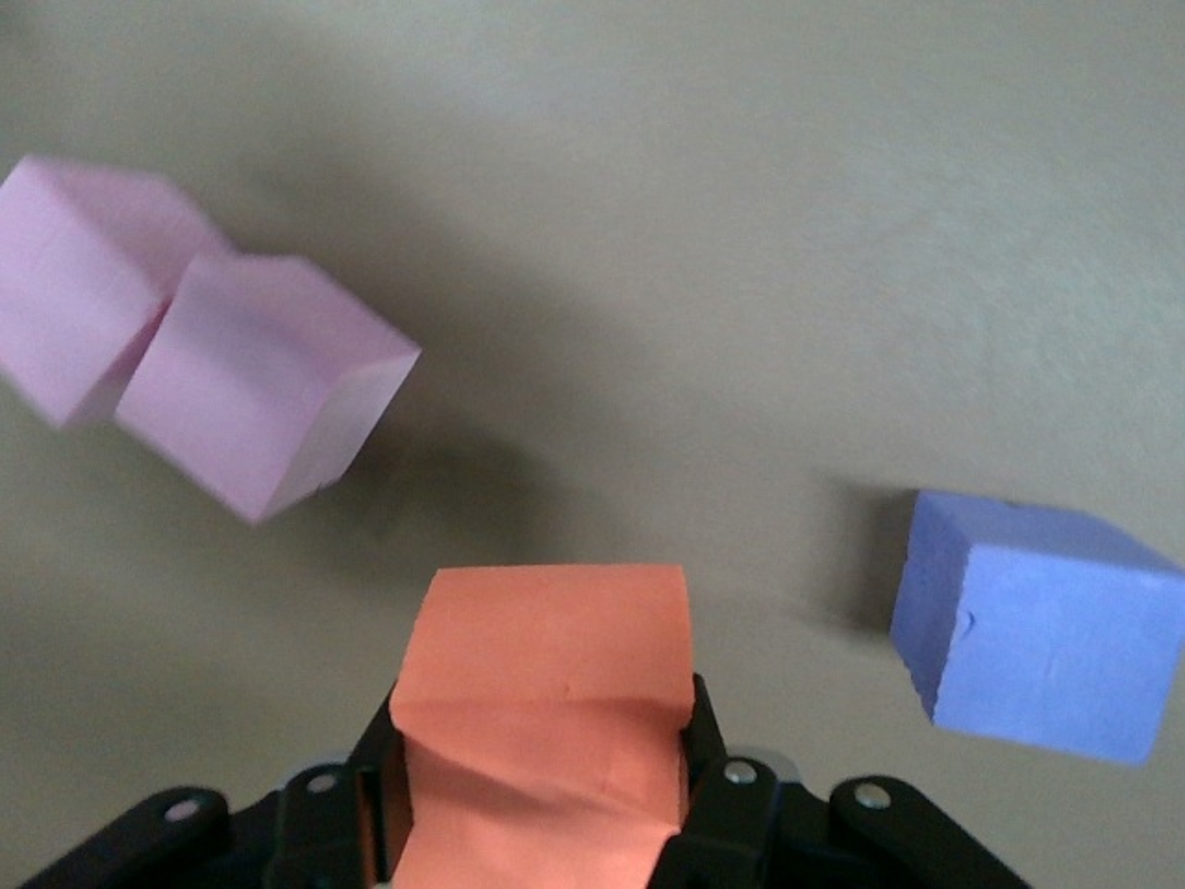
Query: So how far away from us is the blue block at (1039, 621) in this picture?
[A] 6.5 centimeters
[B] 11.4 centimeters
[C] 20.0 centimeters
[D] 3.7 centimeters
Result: C
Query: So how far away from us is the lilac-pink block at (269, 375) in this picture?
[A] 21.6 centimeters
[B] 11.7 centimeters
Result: A
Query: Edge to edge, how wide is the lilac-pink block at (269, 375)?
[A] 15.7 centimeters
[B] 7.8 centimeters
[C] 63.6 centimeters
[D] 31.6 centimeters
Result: B
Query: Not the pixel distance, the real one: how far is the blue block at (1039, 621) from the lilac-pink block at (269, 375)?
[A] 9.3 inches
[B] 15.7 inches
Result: A
